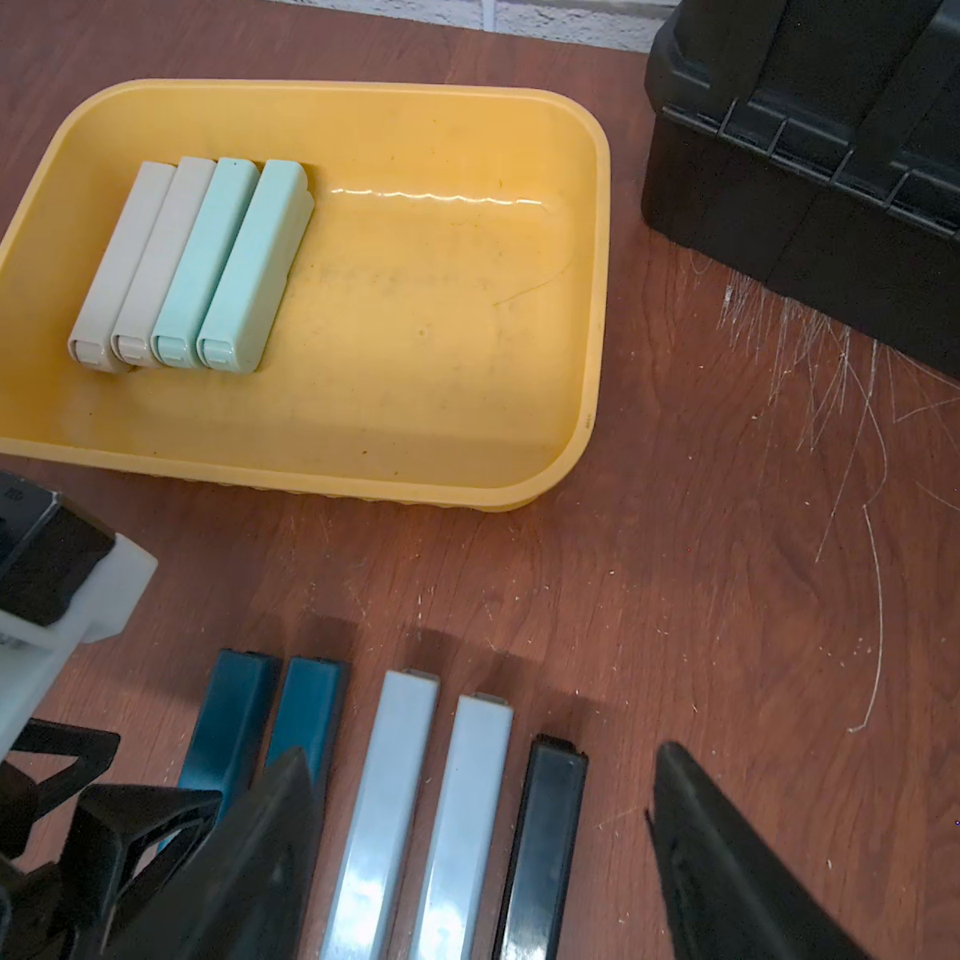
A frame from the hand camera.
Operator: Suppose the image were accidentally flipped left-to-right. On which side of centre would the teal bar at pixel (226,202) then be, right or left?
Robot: Right
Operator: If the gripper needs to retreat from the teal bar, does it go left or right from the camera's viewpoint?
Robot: Right
